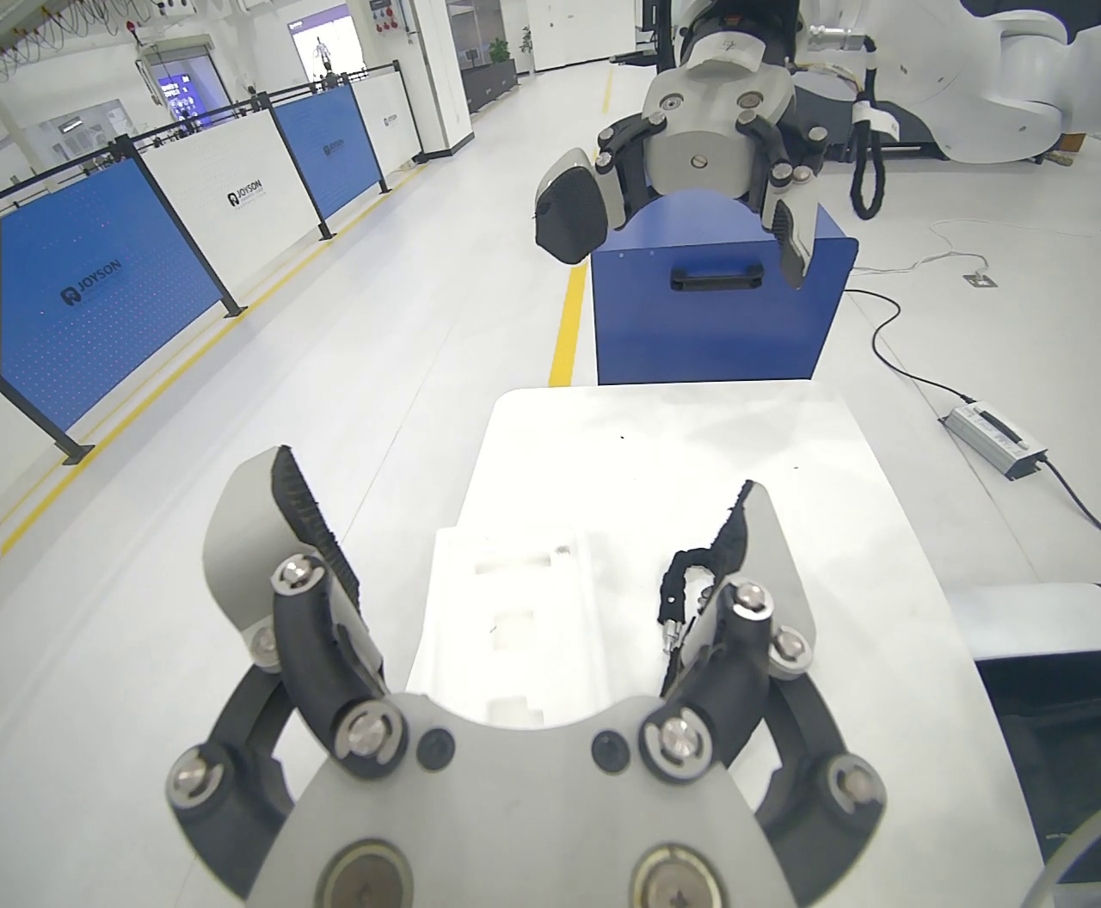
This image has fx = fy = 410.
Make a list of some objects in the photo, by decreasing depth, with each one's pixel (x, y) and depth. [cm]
- green potted plant: [499, 51], 560.6 cm
- wall display screen: [330, 34], 463.1 cm
- white partition panel: [382, 101], 454.7 cm
- wall display screen: [184, 101], 439.0 cm
- blue partition panel: [325, 132], 381.3 cm
- white partition panel: [236, 187], 296.6 cm
- blue metal box: [693, 288], 67.1 cm
- white foam tray: [511, 637], 45.5 cm

